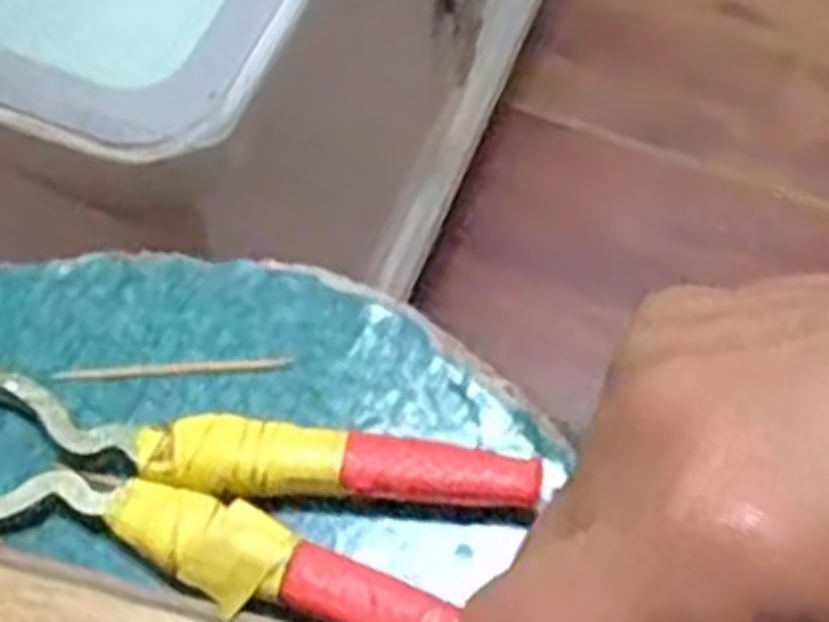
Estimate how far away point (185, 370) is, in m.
0.316
